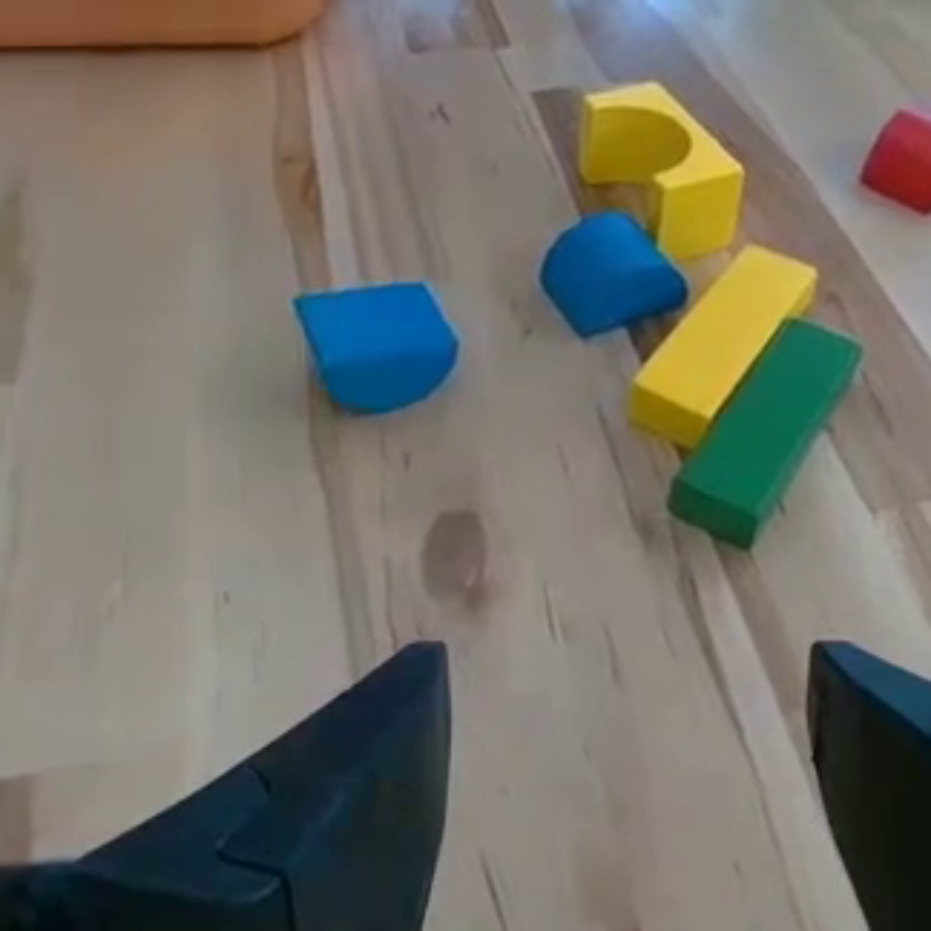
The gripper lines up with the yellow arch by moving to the right.
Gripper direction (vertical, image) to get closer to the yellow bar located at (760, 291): up.
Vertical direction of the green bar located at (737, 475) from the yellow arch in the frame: down
